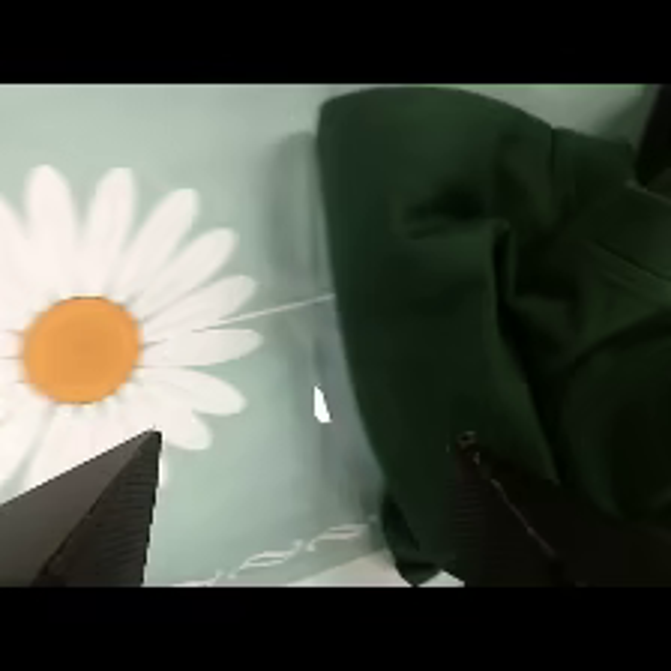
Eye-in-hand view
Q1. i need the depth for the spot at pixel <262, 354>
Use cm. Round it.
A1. 26 cm

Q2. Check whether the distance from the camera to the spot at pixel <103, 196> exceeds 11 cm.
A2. Yes

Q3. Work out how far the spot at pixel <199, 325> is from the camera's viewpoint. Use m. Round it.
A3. 0.25 m

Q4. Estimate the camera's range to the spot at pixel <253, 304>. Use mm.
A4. 255 mm

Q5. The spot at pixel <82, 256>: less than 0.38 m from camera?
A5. Yes

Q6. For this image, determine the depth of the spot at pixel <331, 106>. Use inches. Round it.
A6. 9 in

